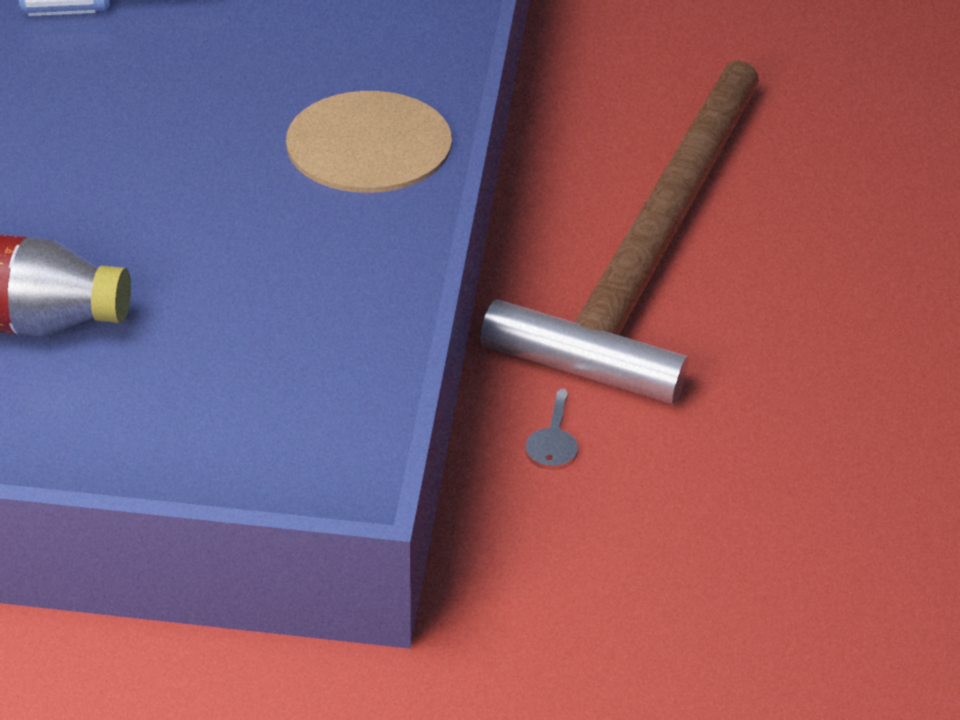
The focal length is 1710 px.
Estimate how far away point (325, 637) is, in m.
0.795
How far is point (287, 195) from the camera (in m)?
1.037
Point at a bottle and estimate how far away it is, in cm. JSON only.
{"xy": [56, 288], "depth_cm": 90.6}
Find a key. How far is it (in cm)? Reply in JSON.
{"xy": [552, 441], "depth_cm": 88.9}
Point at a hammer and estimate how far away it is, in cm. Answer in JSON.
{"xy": [631, 269], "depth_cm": 96.0}
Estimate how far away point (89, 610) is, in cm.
80.2
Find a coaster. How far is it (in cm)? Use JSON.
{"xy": [368, 141], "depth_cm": 107.3}
